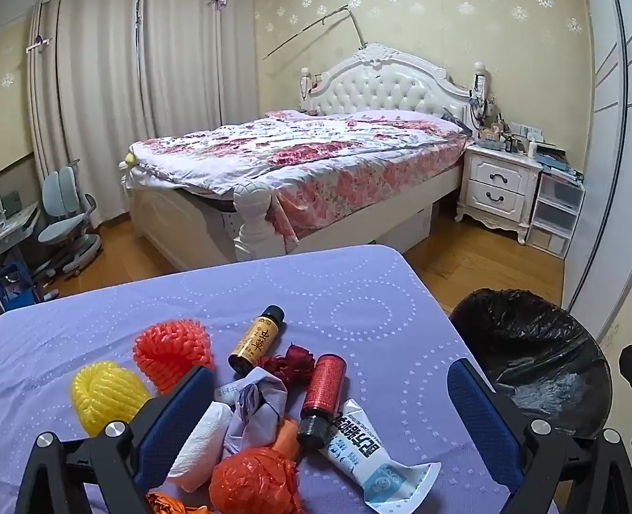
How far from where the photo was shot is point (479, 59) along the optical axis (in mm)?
1635

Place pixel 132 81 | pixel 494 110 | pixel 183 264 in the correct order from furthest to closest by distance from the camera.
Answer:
1. pixel 132 81
2. pixel 494 110
3. pixel 183 264

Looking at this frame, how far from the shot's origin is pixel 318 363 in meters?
0.209

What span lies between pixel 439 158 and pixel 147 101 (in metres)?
2.604

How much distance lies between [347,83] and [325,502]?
9.764ft

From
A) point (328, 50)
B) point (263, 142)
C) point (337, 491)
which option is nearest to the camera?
point (337, 491)

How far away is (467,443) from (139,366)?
0.784 feet

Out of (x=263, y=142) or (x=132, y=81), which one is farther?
(x=132, y=81)

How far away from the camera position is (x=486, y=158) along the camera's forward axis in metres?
1.608

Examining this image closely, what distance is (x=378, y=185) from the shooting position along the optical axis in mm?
1117

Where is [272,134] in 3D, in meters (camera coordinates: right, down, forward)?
(-0.239, -0.675, 1.523)

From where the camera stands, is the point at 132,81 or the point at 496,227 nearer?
the point at 496,227

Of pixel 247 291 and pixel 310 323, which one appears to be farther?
pixel 247 291

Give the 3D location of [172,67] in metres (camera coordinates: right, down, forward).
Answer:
(-1.431, -1.929, 2.247)

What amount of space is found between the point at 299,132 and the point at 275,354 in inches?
60.95

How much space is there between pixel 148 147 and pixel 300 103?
1903mm

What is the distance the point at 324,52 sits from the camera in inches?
100.10

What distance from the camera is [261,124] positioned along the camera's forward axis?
232.8 centimetres

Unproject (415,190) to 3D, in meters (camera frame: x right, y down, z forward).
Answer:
(0.488, -0.337, 1.385)

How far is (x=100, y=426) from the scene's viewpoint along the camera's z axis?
0.126 metres

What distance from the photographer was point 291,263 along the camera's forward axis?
0.368m

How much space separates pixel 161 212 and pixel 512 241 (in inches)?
85.94

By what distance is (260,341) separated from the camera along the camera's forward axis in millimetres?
234
